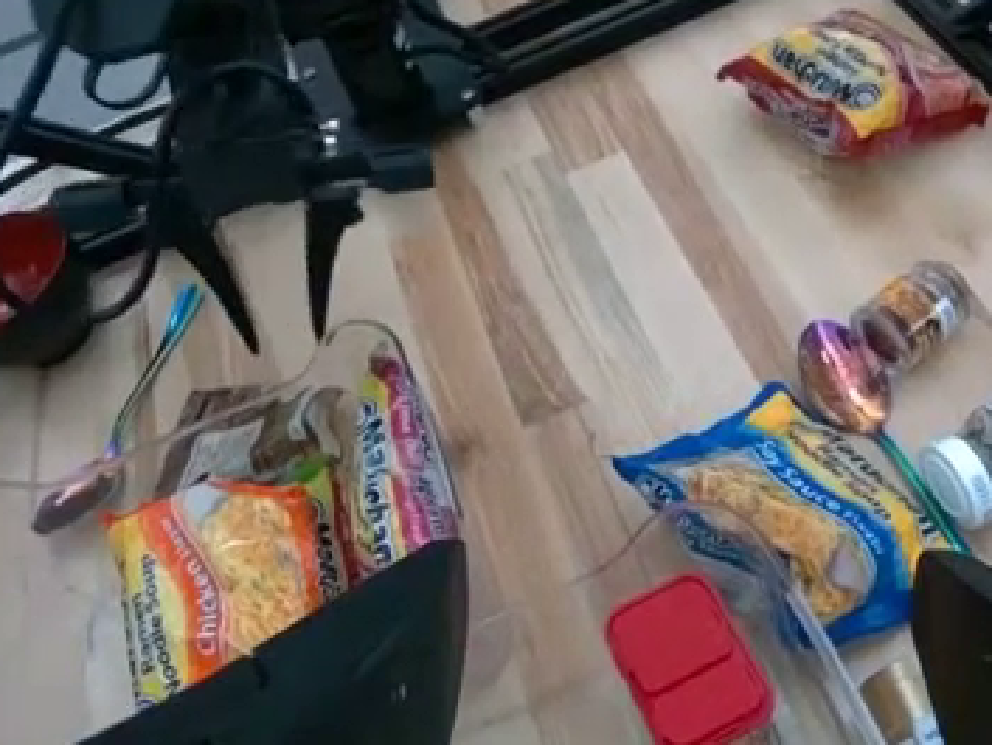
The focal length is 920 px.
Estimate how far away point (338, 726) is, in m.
0.068
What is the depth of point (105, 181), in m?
0.696
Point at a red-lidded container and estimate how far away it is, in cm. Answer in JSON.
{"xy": [681, 653], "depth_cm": 35.1}
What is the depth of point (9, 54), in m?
2.597
